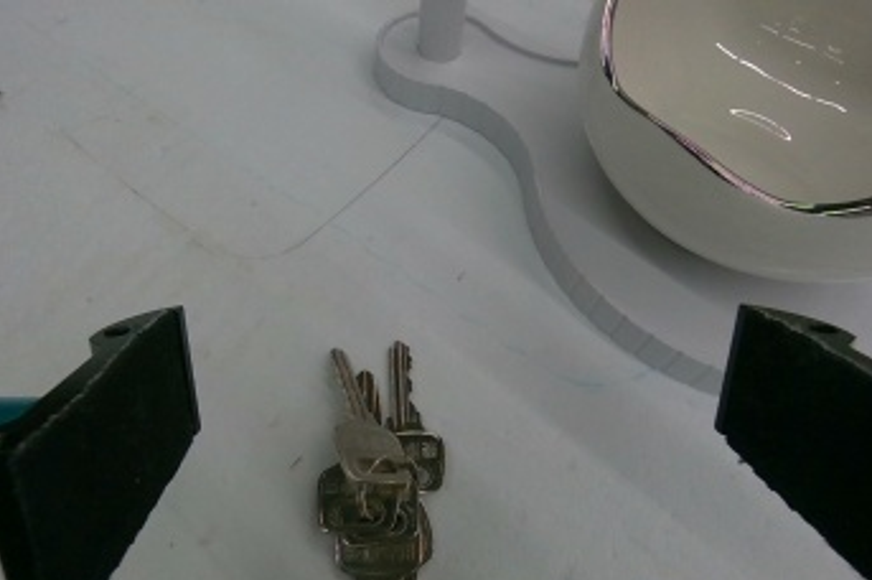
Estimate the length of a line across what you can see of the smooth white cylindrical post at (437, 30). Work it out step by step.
Real size: about 1.8 cm
Edge pixels: (421, 29), (462, 32)
Size in pixels = sqrt((462 - 421)^2 + (32 - 29)^2) = 41 px
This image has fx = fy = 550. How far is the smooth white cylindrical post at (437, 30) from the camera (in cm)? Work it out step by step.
Distance = focal length * real size / size in pixels = 550 * 1.8 / 41 = 24.1 cm
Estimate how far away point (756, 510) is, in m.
0.168
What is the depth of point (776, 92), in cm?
20.9
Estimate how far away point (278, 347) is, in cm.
19.1
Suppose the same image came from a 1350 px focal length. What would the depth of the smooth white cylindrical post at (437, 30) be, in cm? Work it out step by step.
Distance = focal length * real size / size in pixels = 1350 * 1.8 / 41 = 59.3 cm
